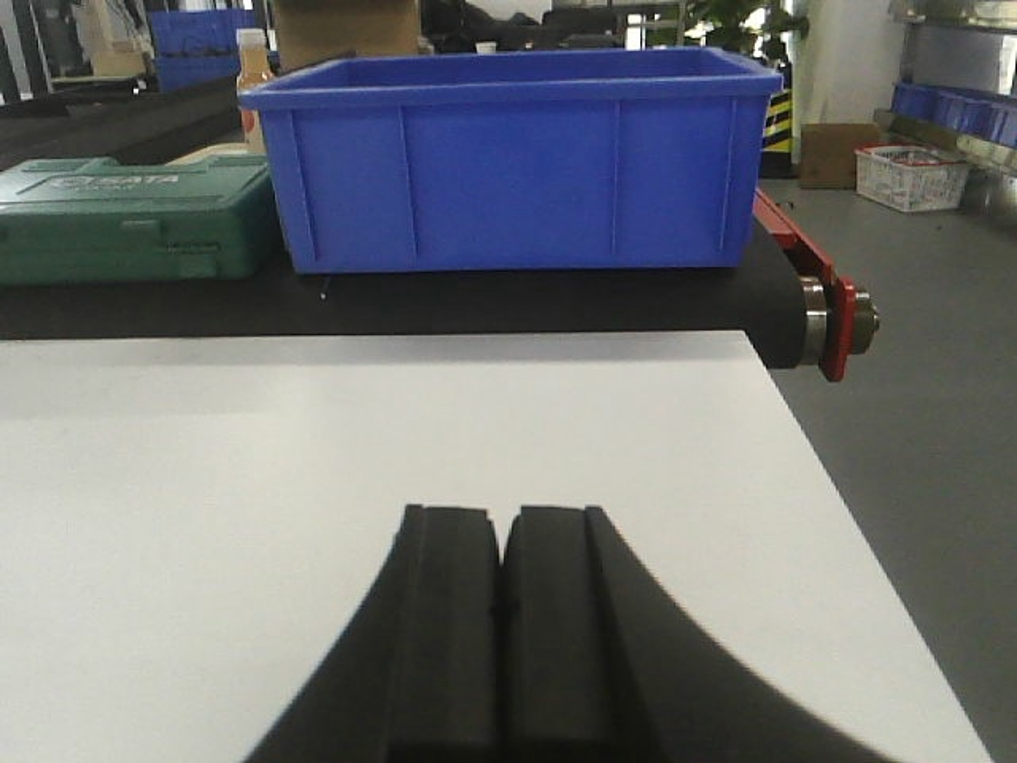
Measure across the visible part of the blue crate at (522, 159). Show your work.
Actual size ~ 44.3 cm
Opposite edges: (270, 164), (758, 156)
Apparent size = sqrt((758 - 270)**2 + (164 - 156)**2) = 488 px
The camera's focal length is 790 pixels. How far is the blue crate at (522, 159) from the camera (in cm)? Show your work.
Depth = focal length * actual size / apparent size = 790 * 44.3 / 488 = 71.7 cm
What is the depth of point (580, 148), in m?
0.707
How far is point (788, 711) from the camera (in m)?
0.073
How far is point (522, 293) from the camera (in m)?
0.753
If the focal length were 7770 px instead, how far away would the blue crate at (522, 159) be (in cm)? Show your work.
Depth = focal length * actual size / apparent size = 7770 * 44.3 / 488 = 705.4 cm
